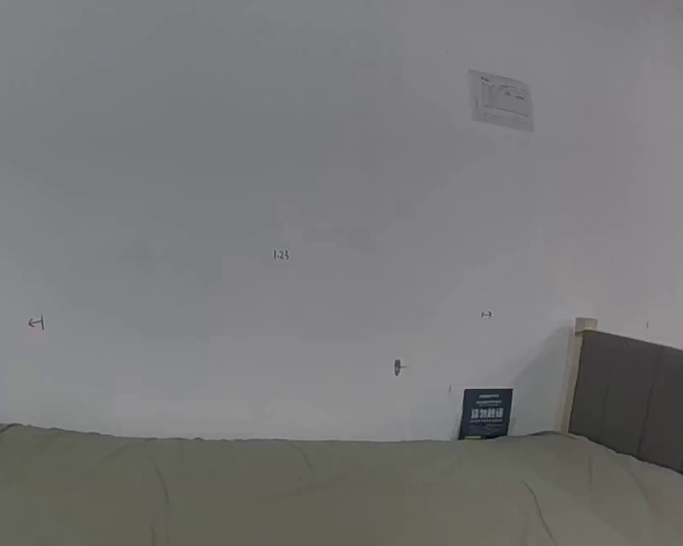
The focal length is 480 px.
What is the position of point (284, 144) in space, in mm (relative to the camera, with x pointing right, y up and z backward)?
(-136, 338, -1224)

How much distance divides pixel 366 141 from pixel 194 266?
570mm

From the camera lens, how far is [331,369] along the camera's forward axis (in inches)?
49.17

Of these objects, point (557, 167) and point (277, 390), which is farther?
point (557, 167)

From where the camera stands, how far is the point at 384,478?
3.057 ft

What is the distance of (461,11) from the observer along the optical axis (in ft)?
4.511

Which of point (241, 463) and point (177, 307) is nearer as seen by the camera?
point (241, 463)

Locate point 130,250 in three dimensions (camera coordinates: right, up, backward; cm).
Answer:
(-52.5, 6.6, -111.7)

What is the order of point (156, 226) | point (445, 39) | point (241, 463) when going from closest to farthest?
1. point (241, 463)
2. point (156, 226)
3. point (445, 39)

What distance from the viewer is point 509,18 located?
4.661 ft

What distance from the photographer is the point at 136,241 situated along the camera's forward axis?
1121 millimetres

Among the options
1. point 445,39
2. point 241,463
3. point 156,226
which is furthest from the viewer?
point 445,39

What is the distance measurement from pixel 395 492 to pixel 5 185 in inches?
47.69

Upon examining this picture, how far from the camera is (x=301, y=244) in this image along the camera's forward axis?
4.038 ft

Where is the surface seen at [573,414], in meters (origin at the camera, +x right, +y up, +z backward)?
(0.724, -0.388, -1.328)

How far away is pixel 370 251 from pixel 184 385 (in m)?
0.605

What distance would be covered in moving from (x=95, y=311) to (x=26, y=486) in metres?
0.534

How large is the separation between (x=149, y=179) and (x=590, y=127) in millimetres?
1414

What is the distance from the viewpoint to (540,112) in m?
1.434

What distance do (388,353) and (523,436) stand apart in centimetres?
52.4

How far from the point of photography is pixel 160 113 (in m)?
1.140

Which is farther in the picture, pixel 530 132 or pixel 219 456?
pixel 530 132

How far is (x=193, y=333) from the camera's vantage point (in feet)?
3.790
